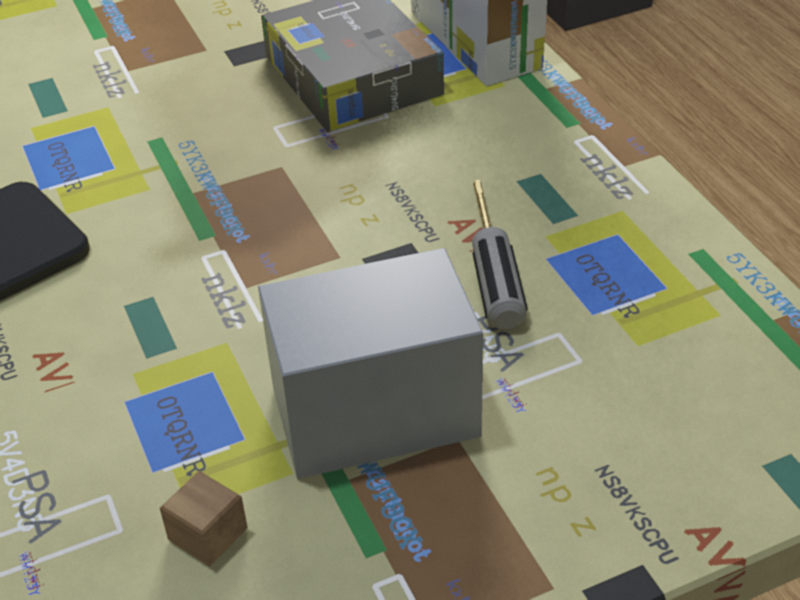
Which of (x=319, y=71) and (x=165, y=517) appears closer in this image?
(x=165, y=517)

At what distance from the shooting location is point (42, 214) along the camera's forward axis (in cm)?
60.0

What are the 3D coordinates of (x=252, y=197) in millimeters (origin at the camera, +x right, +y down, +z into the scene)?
(-73, -50, 618)

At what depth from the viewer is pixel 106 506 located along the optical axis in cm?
48.2

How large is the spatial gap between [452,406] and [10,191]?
0.265 metres

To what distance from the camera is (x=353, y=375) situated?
457 millimetres

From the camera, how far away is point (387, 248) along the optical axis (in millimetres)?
587

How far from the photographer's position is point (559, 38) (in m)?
2.194

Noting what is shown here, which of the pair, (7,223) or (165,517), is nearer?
(165,517)

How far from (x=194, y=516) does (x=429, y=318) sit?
112mm

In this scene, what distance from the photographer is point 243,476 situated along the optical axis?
49.1cm

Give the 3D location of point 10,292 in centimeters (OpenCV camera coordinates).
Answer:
(-17.6, -0.3, 56.8)

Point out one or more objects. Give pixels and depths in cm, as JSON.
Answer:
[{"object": "box", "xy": [352, 58], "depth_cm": 65.5}, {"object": "cube", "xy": [204, 518], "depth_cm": 45.0}]

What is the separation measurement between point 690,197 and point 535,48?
0.132 meters

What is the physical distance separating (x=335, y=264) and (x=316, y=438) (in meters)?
0.125

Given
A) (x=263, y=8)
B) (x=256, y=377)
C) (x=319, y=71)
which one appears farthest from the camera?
(x=263, y=8)

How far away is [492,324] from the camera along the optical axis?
54.0 centimetres

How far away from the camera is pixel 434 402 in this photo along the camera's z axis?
0.479 metres
